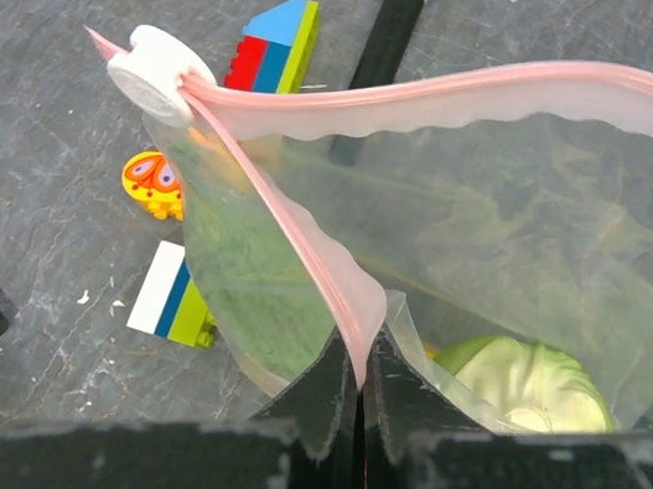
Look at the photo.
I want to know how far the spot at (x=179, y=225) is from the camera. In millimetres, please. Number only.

422

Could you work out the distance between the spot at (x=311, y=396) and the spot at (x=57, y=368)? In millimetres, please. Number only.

363

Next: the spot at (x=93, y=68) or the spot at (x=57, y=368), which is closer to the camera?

spot at (x=57, y=368)

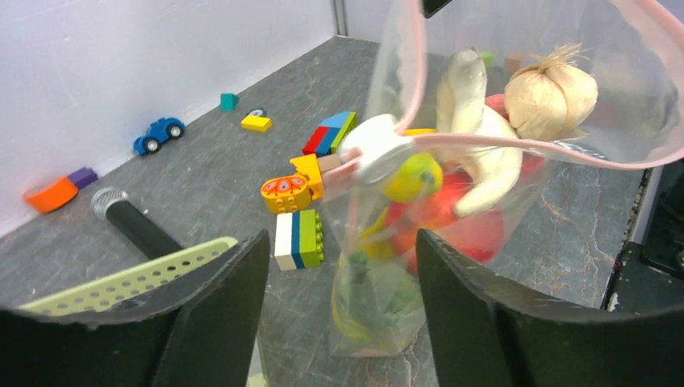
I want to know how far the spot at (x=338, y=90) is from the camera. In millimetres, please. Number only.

702

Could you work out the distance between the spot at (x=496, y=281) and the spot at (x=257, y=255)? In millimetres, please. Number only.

81

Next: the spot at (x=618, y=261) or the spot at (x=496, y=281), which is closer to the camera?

spot at (x=496, y=281)

